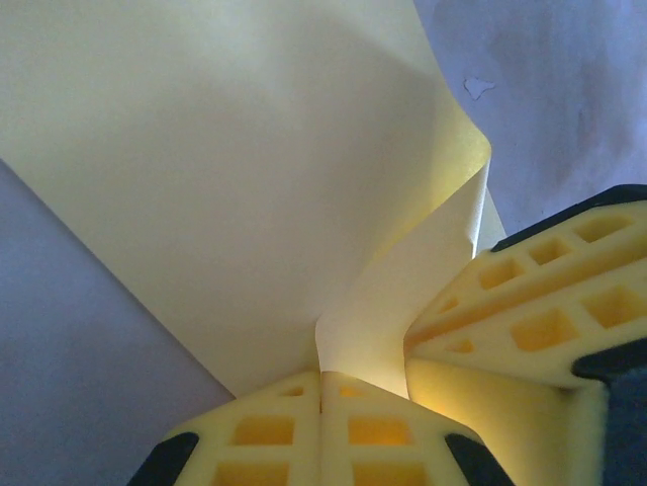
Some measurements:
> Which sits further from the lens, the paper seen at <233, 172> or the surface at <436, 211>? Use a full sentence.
Depth comparison of the surface at <436, 211> and the paper seen at <233, 172>: the farther is the surface at <436, 211>.
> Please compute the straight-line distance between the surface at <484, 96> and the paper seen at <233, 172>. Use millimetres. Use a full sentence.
The actual distance between the surface at <484, 96> and the paper seen at <233, 172> is close to 91 millimetres.
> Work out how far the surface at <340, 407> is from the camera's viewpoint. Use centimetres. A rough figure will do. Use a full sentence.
From the lens, the surface at <340, 407> is about 7 centimetres away.
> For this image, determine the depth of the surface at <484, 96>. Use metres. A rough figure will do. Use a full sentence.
The surface at <484, 96> has a depth from the camera of 0.13 metres.
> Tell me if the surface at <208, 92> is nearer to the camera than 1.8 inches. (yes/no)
no
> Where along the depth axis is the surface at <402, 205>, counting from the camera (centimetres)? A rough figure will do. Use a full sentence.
The surface at <402, 205> appears at a camera distance of 11 centimetres.
